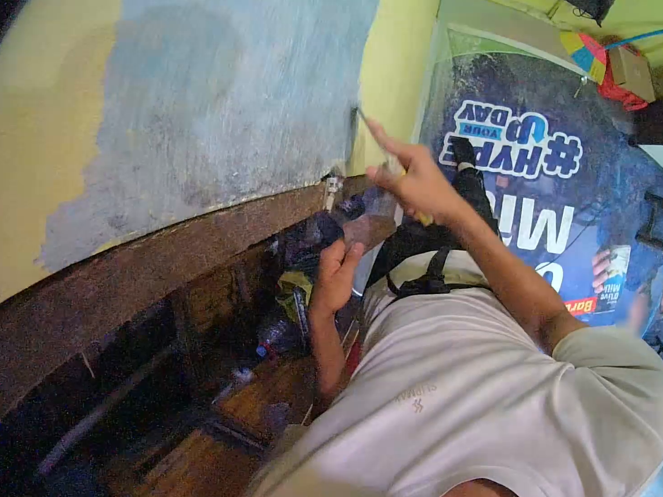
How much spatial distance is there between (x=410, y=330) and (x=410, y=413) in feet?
0.42

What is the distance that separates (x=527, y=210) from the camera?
1231 millimetres

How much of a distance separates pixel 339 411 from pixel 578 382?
222mm

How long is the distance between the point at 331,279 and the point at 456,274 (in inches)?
8.05

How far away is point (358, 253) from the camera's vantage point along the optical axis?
40.6 cm

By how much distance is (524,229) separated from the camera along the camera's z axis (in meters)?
1.28

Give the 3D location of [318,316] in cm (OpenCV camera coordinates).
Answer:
(-2.1, 10.0, 40.2)

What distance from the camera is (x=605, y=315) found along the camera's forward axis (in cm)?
120.9

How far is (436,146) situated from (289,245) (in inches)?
40.85

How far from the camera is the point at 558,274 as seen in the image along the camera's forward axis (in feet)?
4.18

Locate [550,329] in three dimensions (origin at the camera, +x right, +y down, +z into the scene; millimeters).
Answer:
(314, 122, 299)

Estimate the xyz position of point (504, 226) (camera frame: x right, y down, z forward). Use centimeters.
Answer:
(94.6, -12.3, 131.7)

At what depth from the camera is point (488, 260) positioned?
0.33 meters

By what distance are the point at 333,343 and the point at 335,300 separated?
69mm

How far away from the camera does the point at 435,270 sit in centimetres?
42.7

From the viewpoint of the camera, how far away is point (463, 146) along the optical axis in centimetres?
125.8

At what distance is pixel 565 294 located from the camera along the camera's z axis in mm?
1276
